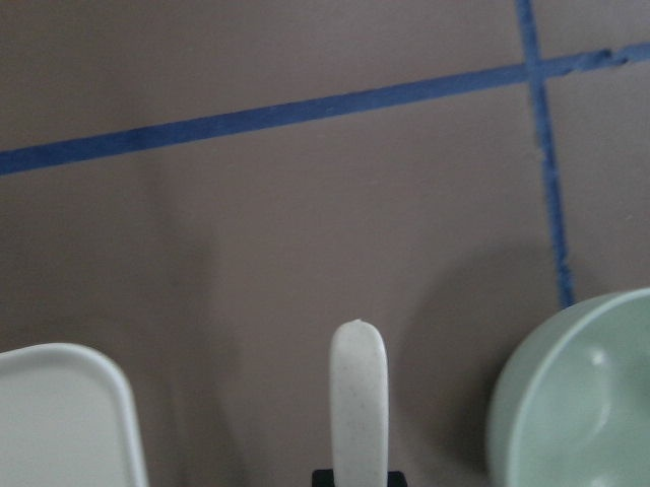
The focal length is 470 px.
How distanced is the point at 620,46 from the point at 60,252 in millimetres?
326

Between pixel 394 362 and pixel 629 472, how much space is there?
0.520 feet

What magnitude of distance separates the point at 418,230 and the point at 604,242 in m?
0.118

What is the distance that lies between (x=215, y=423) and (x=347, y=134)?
0.159 metres

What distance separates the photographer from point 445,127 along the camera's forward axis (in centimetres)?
25.5

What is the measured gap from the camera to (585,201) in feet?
0.901

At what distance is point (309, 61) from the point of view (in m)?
0.239

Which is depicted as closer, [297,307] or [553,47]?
[297,307]

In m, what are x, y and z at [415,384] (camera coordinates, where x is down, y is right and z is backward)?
(0.074, 0.048, -0.253)

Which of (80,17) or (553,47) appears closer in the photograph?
(80,17)

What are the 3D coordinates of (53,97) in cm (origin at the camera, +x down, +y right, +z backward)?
(-6.7, -12.4, -21.4)

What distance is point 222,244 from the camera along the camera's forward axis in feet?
0.757

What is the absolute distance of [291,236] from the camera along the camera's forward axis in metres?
0.238

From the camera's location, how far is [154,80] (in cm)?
22.3

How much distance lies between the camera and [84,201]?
0.712 ft

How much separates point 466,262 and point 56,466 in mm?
224

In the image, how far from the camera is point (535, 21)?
26.6 cm

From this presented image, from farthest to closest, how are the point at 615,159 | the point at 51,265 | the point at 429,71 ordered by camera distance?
the point at 615,159
the point at 429,71
the point at 51,265

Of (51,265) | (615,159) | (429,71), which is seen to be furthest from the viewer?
(615,159)

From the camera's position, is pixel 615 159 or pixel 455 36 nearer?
pixel 455 36

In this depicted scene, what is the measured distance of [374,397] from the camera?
138 mm

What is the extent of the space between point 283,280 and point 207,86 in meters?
0.101

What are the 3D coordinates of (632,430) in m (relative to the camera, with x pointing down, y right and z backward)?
(0.108, 0.179, -0.274)
